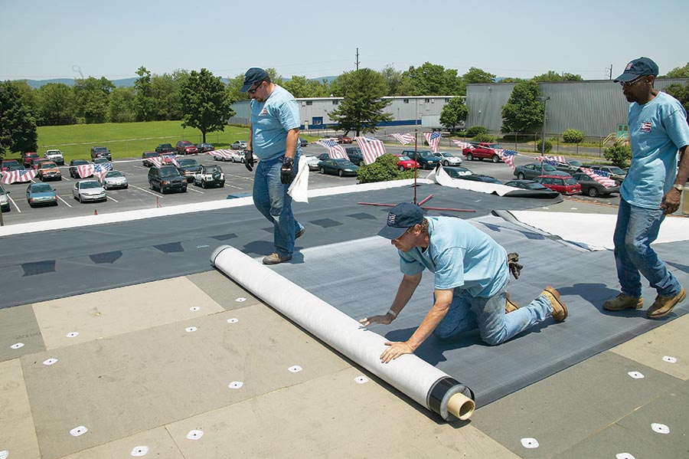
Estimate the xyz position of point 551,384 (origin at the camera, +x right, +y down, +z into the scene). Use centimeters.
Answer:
(122, 91, 321)

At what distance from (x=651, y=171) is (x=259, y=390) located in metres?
3.13

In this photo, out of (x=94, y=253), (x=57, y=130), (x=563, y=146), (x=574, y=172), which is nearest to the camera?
(x=94, y=253)

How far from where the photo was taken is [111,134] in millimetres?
72125

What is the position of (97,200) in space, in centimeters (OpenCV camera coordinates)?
(-1232, -145, 2714)

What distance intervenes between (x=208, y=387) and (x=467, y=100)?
57.7m

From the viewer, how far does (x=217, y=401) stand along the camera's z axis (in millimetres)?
3125

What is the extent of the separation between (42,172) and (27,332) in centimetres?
3647

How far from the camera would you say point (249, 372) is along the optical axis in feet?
11.3

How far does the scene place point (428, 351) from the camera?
356cm

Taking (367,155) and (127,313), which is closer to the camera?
(127,313)

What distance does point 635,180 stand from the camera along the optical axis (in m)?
4.01

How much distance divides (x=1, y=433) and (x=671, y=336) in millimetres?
4236

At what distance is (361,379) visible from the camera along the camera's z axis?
3363 mm

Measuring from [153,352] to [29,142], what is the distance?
52.8 metres

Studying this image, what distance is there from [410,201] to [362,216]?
5.19 feet

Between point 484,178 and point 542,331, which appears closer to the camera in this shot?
point 542,331

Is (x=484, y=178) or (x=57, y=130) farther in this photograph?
(x=57, y=130)

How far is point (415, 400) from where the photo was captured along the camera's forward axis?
3010 mm

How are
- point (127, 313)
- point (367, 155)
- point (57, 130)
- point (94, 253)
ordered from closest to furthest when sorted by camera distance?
point (127, 313), point (94, 253), point (367, 155), point (57, 130)

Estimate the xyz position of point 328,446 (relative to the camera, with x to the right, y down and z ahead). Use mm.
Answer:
(-82, 1077, 2705)

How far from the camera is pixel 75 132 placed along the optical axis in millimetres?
73250

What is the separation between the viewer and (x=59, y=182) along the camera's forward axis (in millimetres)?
35062
